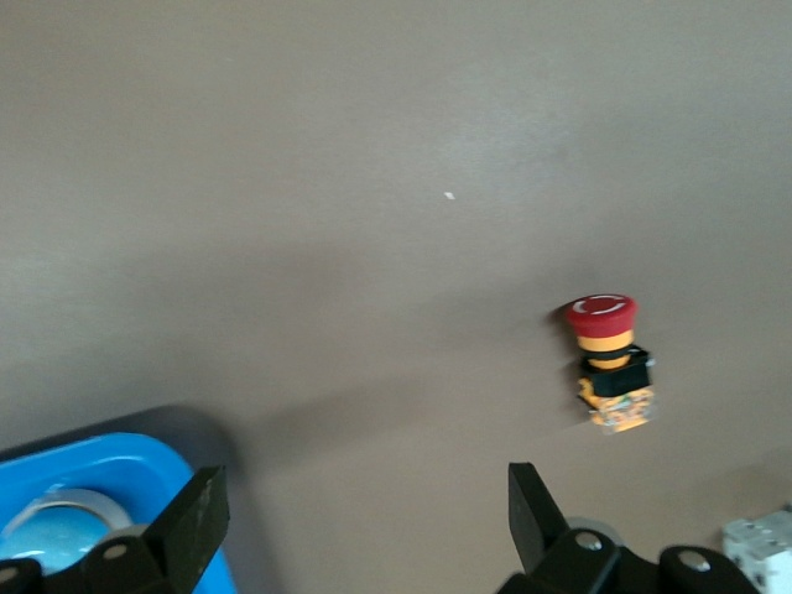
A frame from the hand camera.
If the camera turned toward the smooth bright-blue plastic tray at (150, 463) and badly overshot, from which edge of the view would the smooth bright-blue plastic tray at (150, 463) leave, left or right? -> Right
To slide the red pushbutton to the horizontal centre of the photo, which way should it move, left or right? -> Left
